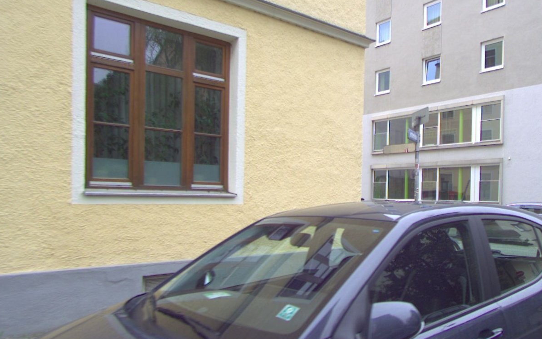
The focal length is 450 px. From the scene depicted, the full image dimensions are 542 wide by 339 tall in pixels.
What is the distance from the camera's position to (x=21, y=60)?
4.68m

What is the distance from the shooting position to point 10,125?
4.64 metres

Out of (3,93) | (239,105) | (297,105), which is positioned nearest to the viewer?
(3,93)

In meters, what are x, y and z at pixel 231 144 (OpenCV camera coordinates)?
(-0.51, -0.30, 6.11)

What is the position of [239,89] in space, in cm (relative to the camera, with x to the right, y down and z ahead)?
(-39, -99, 603)

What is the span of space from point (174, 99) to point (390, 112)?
20433mm

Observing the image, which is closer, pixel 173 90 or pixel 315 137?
pixel 173 90

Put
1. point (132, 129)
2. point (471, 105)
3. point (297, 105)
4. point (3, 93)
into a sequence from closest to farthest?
1. point (3, 93)
2. point (132, 129)
3. point (297, 105)
4. point (471, 105)

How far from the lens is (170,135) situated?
604 centimetres

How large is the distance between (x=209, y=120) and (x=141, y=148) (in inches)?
47.2

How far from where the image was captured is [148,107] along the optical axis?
6.05 metres

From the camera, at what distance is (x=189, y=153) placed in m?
5.78

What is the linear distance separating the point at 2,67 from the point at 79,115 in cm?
74

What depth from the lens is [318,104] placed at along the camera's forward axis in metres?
6.75

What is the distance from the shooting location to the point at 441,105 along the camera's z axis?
21.9m

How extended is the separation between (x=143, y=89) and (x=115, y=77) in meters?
0.34

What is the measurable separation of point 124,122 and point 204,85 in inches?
41.8

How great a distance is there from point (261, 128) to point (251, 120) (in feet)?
0.57

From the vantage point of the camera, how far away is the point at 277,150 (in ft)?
20.8

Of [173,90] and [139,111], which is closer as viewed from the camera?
[139,111]

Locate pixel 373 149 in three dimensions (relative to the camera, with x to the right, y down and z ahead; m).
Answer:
(5.96, -1.14, 25.78)

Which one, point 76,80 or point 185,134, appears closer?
point 76,80

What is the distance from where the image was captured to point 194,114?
6.10m
